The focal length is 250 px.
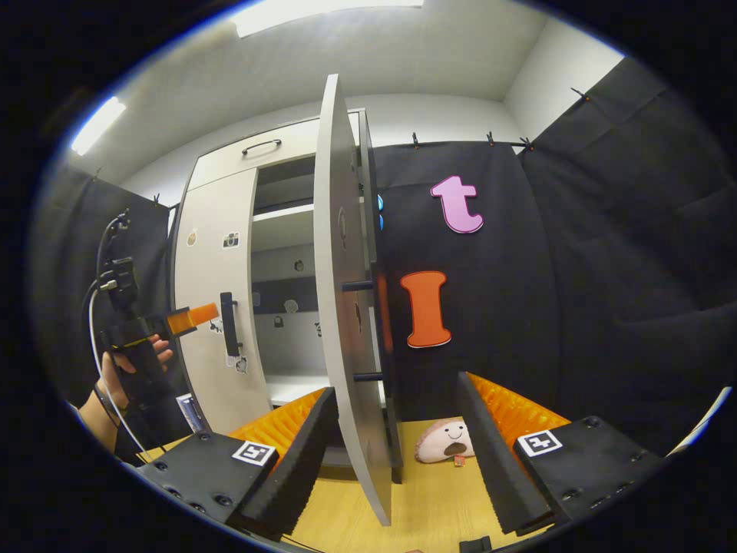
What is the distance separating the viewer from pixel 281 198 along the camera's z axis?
0.512 metres

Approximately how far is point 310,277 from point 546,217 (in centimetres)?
68.8

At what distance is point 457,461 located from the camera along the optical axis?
15.56 inches

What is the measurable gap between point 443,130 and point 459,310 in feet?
3.396

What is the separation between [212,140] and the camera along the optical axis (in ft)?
4.350

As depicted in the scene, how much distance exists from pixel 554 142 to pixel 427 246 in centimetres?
55.7

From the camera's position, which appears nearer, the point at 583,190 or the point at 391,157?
the point at 583,190

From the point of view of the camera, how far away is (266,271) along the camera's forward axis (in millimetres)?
563

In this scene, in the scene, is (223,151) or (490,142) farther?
(490,142)

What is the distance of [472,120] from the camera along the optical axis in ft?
3.267

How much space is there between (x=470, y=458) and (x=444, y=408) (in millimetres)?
195

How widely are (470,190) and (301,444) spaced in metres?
0.744

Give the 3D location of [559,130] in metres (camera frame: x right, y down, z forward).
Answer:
(0.536, -0.497, 0.423)

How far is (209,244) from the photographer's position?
0.386 meters

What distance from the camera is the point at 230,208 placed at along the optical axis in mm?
385

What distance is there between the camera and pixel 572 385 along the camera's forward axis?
45.5 cm

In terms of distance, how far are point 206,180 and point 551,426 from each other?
647 mm

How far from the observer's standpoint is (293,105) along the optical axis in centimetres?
130.0

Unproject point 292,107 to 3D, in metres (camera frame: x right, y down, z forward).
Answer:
(-0.576, -1.364, 1.296)

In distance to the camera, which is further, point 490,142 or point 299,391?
point 490,142

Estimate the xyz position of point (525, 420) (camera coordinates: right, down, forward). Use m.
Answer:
(0.068, 0.073, 0.074)
